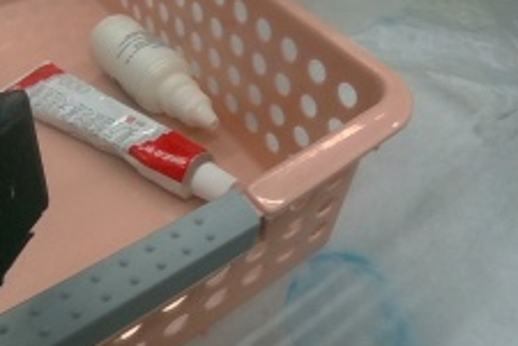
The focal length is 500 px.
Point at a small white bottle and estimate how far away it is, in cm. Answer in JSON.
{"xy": [134, 56], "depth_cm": 23.4}
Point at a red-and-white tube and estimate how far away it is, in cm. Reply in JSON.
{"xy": [72, 107], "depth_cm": 23.0}
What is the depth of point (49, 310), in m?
0.092
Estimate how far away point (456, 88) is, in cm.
28.4
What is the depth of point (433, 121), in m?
0.264
